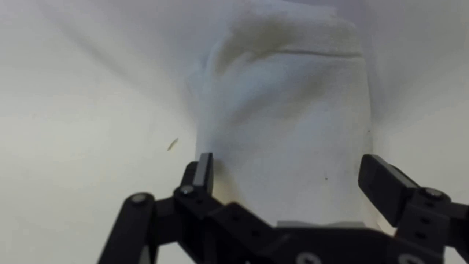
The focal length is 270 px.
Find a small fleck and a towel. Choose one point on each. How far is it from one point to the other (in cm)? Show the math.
Small fleck: at (174, 141), depth ≈ 20.4 cm
Towel: at (277, 81), depth ≈ 16.7 cm
Difference in the image plane ≈ 8.1 cm
Depth difference = 20.4 − 16.7 = 3.7 cm
Straight-line distance = √(difference in the image plane² + depth difference²) = √(8.1² + 3.7²) = 8.9 cm
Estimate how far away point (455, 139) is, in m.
0.208
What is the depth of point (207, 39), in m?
0.173
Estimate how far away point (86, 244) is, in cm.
24.8
